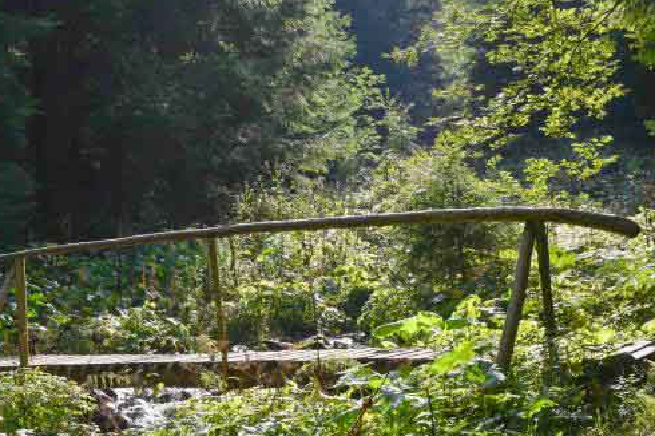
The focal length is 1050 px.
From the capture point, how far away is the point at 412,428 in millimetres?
4373

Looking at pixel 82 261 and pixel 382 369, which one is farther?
pixel 82 261

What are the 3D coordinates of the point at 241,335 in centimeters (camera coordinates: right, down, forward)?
(-85, 114, 1031)

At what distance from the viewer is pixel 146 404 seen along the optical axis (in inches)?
266

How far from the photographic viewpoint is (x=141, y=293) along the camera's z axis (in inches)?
495

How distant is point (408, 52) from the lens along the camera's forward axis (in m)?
13.2

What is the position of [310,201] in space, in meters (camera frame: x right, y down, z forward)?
(-0.26, -0.26, 16.12)

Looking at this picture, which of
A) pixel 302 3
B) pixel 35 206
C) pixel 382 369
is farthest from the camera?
pixel 302 3

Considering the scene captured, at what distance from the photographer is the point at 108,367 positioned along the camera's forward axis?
7638 millimetres

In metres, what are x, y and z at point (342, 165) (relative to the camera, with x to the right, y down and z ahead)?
(0.33, -1.17, 23.01)

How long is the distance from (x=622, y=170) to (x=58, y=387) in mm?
21299

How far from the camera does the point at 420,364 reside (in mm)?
5885

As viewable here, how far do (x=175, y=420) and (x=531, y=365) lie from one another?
189 cm

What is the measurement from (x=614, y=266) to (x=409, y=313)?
202 cm

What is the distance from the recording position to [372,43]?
4558 cm

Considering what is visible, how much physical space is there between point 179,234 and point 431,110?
38.9 meters

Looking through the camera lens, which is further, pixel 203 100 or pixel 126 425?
pixel 203 100

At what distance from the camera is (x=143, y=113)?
1835 cm

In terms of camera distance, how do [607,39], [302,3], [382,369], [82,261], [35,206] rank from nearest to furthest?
[382,369], [607,39], [82,261], [35,206], [302,3]

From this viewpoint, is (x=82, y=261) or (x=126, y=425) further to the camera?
(x=82, y=261)

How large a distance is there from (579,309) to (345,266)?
496 cm

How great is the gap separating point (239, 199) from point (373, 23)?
29591 mm

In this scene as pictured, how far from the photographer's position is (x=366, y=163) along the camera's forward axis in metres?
30.8
